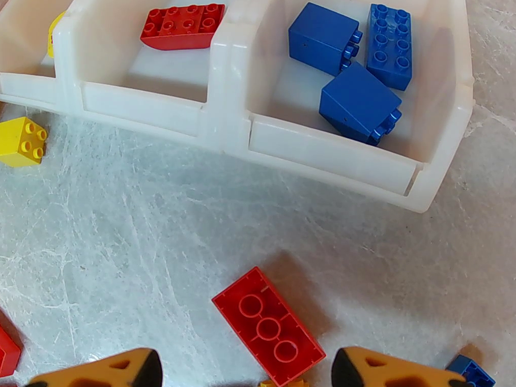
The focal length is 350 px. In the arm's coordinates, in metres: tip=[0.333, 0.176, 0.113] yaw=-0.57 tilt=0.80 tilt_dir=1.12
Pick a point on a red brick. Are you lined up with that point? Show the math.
Red brick: at (269, 326)
Where the gripper would land if it went straight down: (263, 325)
Gap right in the picture ≈ 0.003 m
Gap up in the picture ≈ -0.001 m
Picture right, in the arm's axes = (cos(yaw), sin(yaw)) = (cos(-0.57), sin(-0.57)) = (0.842, -0.540)
Picture up, in the arm's axes = (-sin(yaw), cos(yaw)) = (0.540, 0.842)
Move = gap right × picture right + gap up × picture up = 0.003 × (0.842, -0.540) + (-0.001) × (0.540, 0.842) = (0.002, -0.002) m
Goal = tip + move = (0.333, 0.176) + (0.002, -0.002) = (0.335, 0.174) m
Length of the move = √(0.002² + (-0.002)²) = 0.003 m
Lined up (within 0.02 m)? 0.003 < 0.02, so yes
